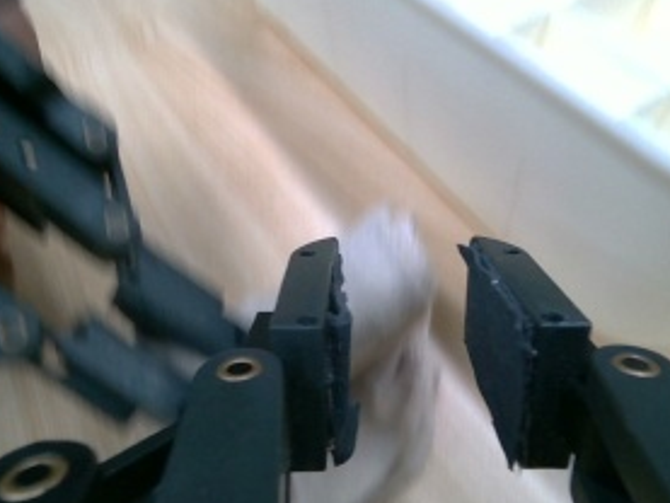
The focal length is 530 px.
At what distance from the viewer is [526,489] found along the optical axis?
0.442 ft

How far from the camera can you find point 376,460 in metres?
0.143

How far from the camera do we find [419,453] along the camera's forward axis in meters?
0.143

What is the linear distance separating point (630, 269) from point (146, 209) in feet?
0.559

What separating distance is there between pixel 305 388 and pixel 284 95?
0.666 ft

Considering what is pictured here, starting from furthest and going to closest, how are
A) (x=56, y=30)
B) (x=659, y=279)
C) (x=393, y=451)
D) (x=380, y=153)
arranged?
(x=56, y=30) > (x=380, y=153) > (x=393, y=451) > (x=659, y=279)

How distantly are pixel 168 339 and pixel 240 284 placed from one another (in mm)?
63

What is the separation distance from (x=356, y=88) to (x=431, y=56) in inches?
2.80

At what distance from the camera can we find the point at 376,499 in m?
0.137

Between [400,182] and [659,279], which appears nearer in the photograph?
[659,279]

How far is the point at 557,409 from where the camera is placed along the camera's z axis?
0.222ft

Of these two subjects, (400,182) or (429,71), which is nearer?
(429,71)

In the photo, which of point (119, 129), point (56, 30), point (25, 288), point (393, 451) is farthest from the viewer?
point (56, 30)

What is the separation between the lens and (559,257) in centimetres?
14.9

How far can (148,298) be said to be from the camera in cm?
11.6

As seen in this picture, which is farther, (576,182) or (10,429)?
(10,429)

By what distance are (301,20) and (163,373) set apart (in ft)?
0.625

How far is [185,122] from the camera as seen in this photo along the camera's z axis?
243 millimetres

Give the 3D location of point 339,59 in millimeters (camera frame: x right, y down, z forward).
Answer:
(2, -83, 225)

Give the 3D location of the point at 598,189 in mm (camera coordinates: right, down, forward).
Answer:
(62, -15, 121)

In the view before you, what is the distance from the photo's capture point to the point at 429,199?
0.657 feet

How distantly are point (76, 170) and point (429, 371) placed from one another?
10.8 centimetres

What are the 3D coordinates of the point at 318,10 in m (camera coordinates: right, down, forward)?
(-0.007, -0.101, 0.220)
